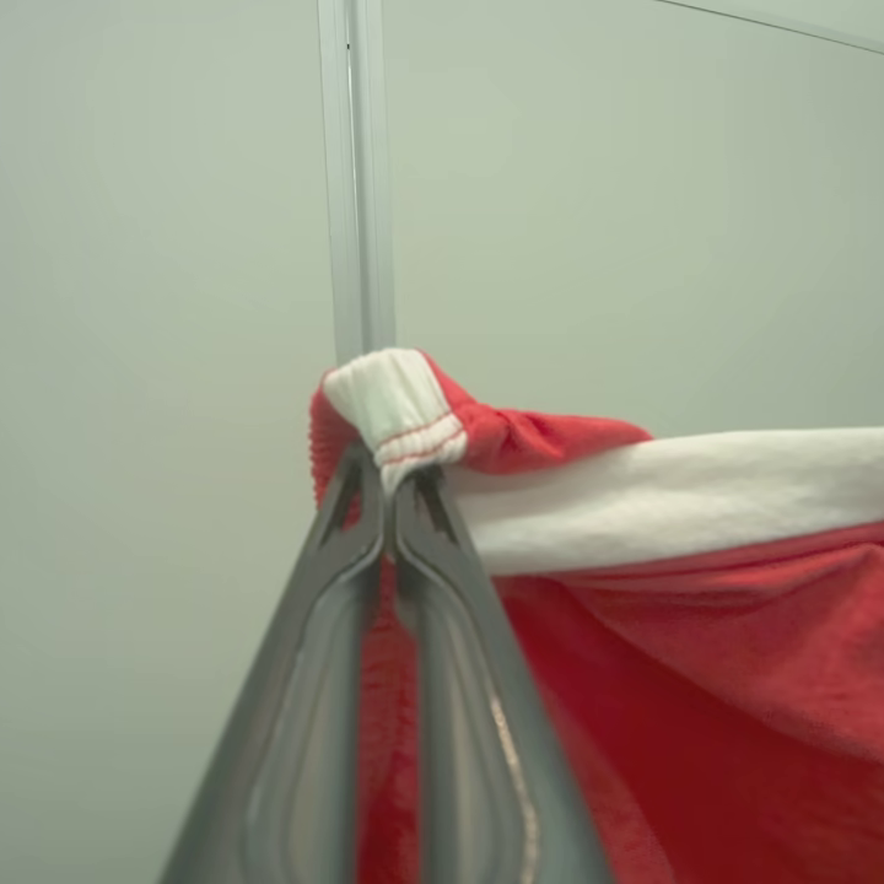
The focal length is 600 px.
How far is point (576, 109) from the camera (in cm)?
74.6
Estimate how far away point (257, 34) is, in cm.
61.1
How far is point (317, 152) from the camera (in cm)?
63.4
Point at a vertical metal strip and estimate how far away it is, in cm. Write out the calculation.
Pixel: (368, 177)
Endpoints: (328, 181), (389, 178)
Size in pixels = √((389 − 328)² + (181 − 178)²) = 61 px
Actual size ≈ 6.8 cm
Depth = focal length × actual size ÷ size in pixels = 600 × 6.8 ÷ 61 = 66.9 cm
